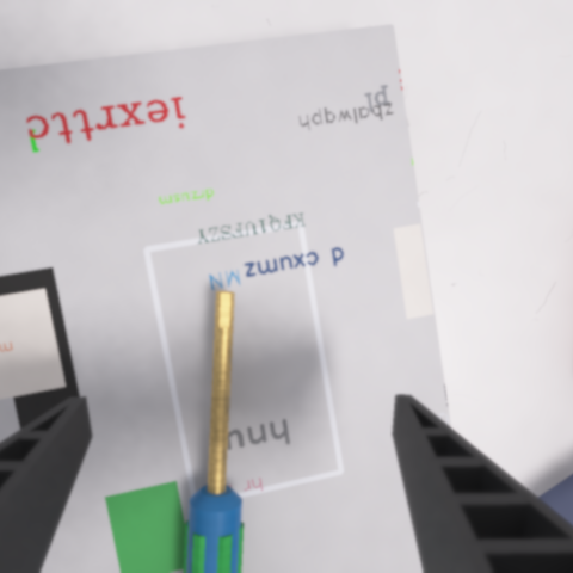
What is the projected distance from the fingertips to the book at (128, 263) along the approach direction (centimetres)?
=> 3.9 centimetres.
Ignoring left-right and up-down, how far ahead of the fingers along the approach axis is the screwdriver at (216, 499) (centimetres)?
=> 0.9 centimetres.
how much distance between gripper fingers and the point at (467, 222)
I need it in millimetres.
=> 115 millimetres.
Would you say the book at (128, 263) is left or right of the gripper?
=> Left.
